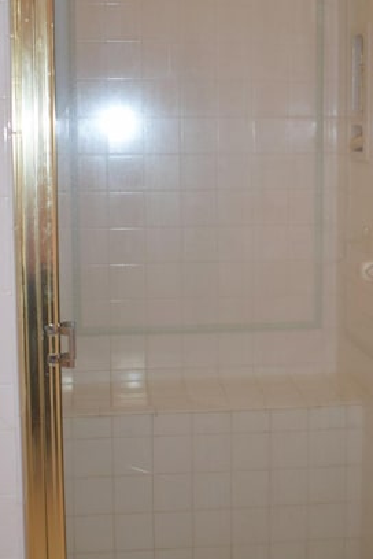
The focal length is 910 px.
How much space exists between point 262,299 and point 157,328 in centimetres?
25

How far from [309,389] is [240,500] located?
0.29 meters

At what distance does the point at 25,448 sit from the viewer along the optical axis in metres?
1.65

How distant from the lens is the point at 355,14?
2075mm

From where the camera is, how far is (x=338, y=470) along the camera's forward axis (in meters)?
2.02

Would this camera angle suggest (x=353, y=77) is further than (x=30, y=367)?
Yes

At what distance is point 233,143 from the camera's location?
198 centimetres

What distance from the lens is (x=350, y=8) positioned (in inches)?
81.9

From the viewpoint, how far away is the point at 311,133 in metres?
2.07

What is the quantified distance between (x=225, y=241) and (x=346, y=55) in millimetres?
555

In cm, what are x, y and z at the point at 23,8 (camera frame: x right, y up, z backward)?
(-27, 46, -156)

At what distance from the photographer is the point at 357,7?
207 cm

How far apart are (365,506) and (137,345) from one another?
631 mm

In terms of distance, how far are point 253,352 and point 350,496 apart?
386 mm

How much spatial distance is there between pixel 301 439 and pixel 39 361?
65cm

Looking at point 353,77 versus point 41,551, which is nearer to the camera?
point 41,551

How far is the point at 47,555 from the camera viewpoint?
5.62ft

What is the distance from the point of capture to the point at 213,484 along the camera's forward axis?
1.95 metres

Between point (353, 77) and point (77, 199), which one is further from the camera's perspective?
point (353, 77)

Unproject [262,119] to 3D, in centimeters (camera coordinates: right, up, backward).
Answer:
(17, 36, -202)

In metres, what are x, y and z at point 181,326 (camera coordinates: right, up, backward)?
(-0.01, -0.10, -1.91)
